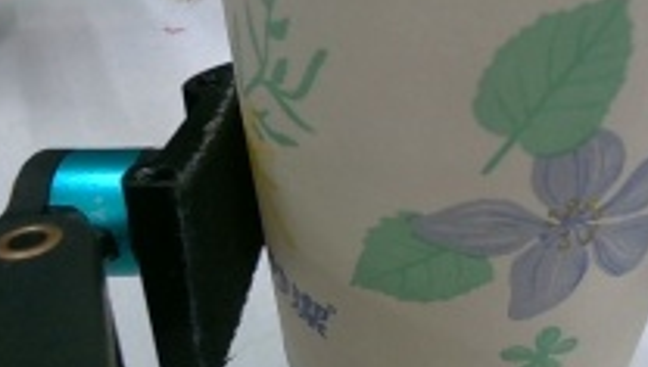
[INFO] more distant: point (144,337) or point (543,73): point (144,337)
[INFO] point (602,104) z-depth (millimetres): 60
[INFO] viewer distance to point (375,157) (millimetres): 66
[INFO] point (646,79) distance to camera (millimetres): 59
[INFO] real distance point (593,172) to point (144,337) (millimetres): 174
